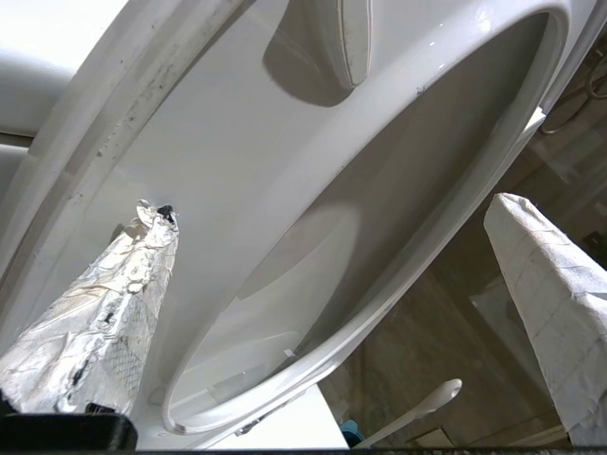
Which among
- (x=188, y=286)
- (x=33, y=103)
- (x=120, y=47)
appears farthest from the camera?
(x=188, y=286)

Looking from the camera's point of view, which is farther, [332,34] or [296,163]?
[296,163]

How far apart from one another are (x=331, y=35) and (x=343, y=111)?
0.026 meters

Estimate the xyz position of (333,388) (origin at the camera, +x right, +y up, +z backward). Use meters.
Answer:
(0.080, -0.432, -1.091)

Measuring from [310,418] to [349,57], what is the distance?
1.527 ft

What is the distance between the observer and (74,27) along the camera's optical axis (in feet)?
0.386

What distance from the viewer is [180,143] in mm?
103

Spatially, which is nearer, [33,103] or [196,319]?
[33,103]

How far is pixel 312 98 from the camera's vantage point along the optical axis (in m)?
0.116

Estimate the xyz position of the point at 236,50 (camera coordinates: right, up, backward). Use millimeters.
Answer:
(-16, 41, -95)

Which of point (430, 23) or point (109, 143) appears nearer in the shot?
point (109, 143)

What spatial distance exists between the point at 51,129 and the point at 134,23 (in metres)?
0.031

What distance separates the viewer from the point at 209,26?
0.085 m

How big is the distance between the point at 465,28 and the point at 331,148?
0.056 metres

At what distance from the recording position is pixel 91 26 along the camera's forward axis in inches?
4.92

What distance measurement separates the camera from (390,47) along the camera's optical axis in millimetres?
119

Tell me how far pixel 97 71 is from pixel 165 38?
0.016m

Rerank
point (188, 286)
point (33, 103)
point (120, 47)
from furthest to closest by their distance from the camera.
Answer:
1. point (188, 286)
2. point (33, 103)
3. point (120, 47)

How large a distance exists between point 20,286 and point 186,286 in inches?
1.89

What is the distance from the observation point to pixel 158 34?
0.271 ft

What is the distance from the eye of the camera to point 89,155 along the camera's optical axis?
0.091 m

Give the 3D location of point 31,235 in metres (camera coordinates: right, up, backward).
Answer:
(-0.067, -0.002, -0.098)

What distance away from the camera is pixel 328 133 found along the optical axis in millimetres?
127
